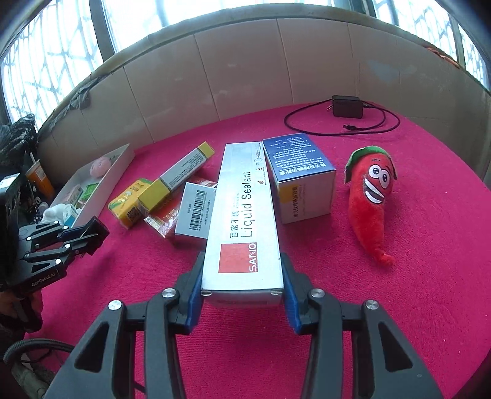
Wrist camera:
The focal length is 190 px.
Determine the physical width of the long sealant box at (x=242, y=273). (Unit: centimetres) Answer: It measures about 4 cm.
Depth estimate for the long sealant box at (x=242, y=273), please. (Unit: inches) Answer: Around 4 in.
